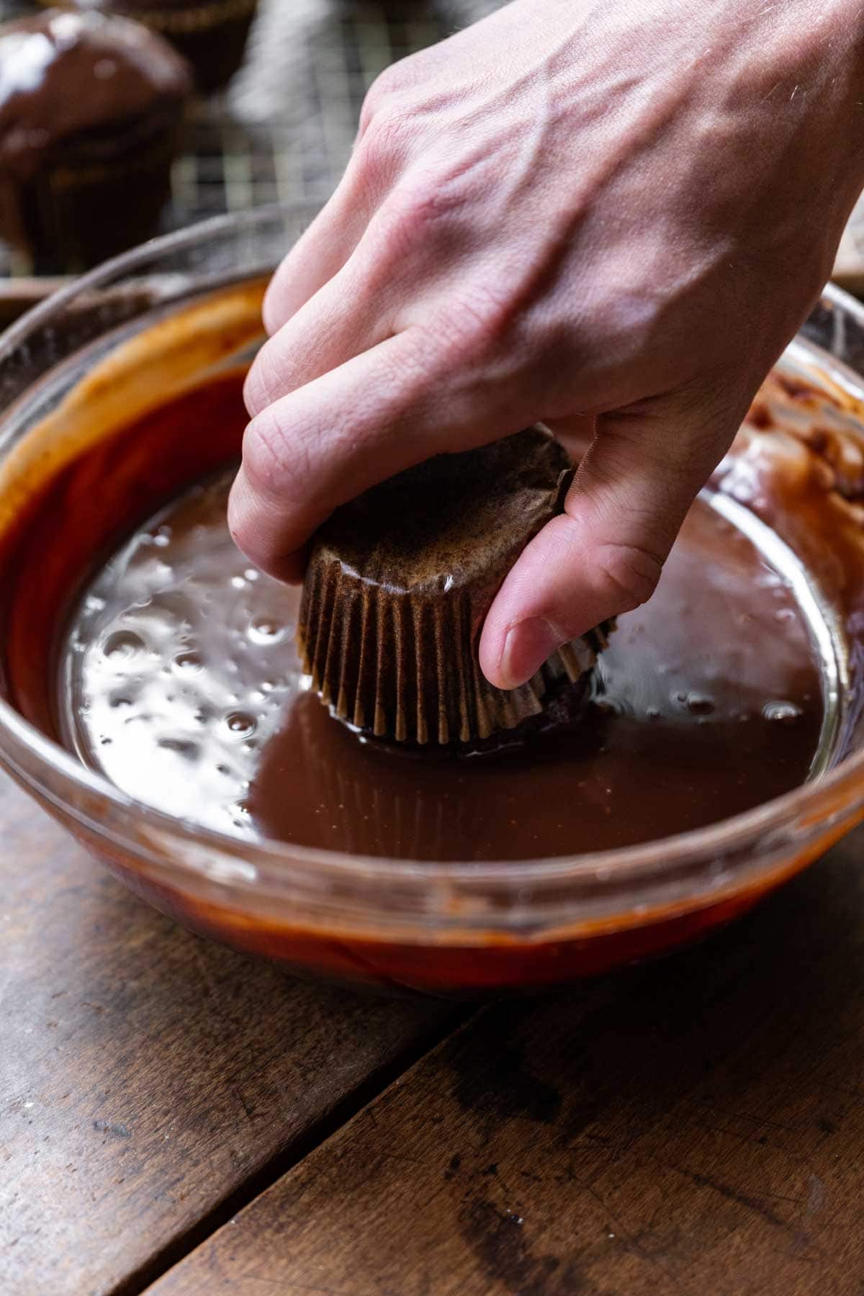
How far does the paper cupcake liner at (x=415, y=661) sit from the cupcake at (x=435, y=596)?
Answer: 1.6 centimeters
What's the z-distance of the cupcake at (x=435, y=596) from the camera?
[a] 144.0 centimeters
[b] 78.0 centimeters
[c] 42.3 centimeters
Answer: [c] 42.3 centimeters
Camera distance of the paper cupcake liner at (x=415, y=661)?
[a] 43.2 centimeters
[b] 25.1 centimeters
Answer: [a] 43.2 centimeters
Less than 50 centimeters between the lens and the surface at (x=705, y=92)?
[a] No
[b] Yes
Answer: [b] Yes
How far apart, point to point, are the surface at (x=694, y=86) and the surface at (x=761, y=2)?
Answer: 2.6 centimeters
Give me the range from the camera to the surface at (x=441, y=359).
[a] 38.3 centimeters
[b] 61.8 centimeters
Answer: [a] 38.3 centimeters
